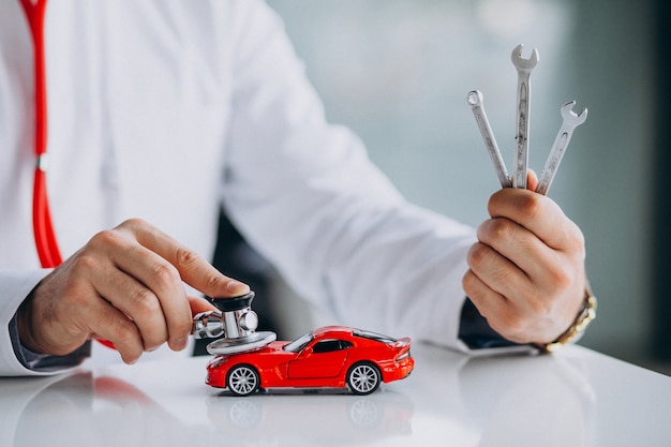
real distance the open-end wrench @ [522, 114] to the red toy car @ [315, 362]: 202 millimeters.
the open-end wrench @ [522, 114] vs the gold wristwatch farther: The gold wristwatch.
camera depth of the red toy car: 702 millimeters.
